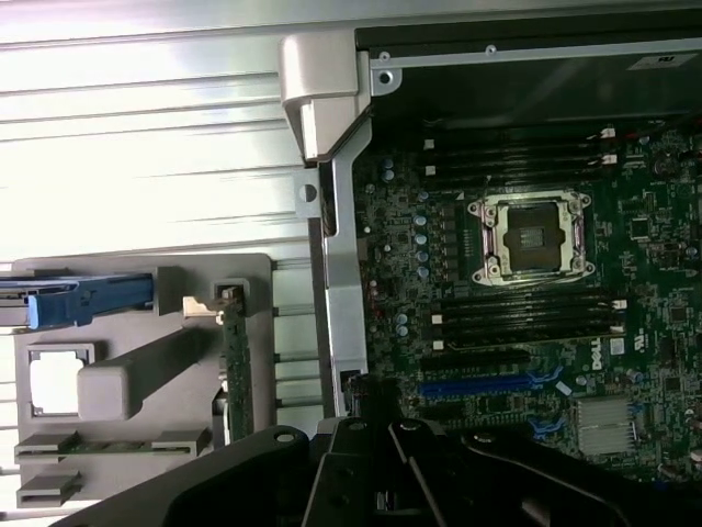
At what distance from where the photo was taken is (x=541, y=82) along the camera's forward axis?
24.6 cm

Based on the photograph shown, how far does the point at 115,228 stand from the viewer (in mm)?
368

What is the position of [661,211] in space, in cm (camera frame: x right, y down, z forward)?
(25.6, -4.7, 35.1)

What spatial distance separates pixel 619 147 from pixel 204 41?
35.2 centimetres

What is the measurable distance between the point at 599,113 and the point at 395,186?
0.543ft

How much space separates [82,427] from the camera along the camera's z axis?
36.3 cm

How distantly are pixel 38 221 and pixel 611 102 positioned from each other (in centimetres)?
46.4

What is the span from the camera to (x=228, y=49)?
360 millimetres

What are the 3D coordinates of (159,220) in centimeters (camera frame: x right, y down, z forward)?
(-16.3, -4.2, 36.7)

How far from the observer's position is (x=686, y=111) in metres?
0.334

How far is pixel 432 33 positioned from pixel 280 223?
208 millimetres

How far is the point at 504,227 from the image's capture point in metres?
0.347

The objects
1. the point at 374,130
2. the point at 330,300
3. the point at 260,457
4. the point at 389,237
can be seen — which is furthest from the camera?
the point at 389,237

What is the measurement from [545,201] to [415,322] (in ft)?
0.472

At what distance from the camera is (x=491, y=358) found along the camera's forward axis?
1.157 feet

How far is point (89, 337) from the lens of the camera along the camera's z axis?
363mm

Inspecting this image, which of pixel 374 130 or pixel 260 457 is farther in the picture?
pixel 374 130

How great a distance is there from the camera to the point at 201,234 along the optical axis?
0.368 m

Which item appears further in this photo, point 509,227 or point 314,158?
point 509,227

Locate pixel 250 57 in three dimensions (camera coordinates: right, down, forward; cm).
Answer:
(-8.3, -17.7, 36.0)

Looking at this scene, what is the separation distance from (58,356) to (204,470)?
1.096 feet

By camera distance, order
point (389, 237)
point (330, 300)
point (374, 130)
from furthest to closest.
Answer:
point (389, 237) → point (374, 130) → point (330, 300)

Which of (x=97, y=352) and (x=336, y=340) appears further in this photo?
(x=97, y=352)
